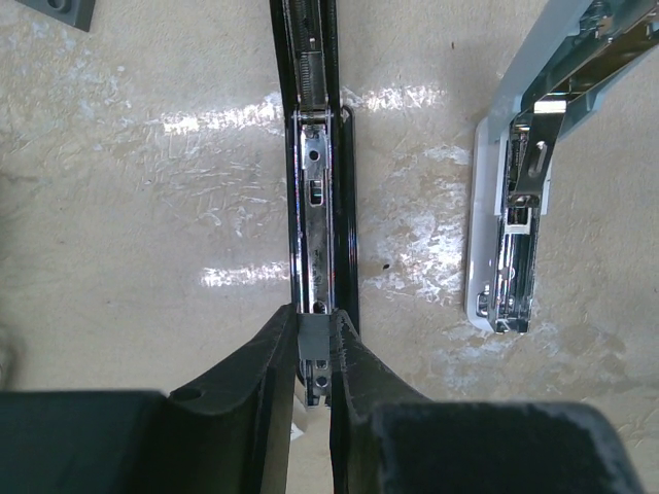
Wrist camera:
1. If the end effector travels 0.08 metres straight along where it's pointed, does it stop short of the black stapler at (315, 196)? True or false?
false
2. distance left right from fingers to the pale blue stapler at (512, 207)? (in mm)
82 millimetres to the right
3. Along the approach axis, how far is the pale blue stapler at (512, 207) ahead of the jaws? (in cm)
4.3 centimetres
